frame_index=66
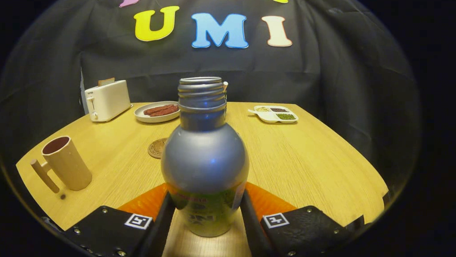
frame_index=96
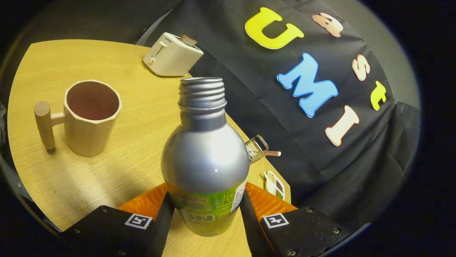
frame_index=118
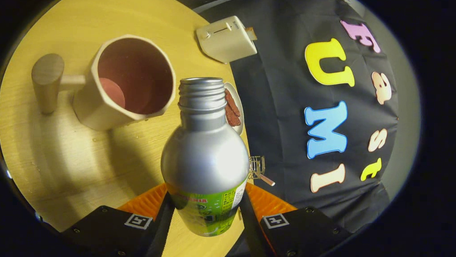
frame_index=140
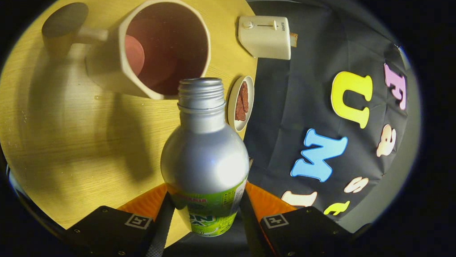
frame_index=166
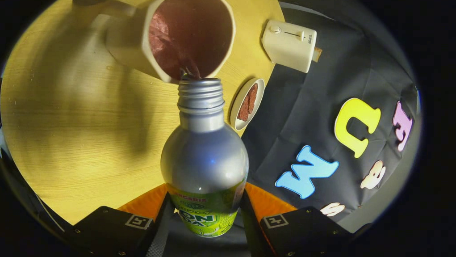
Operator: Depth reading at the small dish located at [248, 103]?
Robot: ~543 mm.
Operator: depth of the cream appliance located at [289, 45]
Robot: ~384 mm.
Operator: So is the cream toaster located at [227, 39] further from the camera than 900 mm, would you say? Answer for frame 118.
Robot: No.
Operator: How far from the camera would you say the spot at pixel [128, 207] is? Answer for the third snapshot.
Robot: ~75 mm.
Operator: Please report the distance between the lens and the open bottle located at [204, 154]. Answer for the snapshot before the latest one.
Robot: ~81 mm.
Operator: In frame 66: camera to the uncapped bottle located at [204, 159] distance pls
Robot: ~79 mm.
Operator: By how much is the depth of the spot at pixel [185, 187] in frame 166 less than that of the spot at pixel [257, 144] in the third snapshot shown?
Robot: 726 mm.
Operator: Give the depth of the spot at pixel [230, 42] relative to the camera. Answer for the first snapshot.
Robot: ~671 mm.
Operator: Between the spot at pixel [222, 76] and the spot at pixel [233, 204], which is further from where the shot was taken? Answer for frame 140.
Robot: The spot at pixel [222, 76].
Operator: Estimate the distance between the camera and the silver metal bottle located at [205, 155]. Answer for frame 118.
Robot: ~80 mm.
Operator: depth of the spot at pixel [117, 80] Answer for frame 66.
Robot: ~717 mm.
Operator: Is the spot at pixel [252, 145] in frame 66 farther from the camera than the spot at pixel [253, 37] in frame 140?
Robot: No.
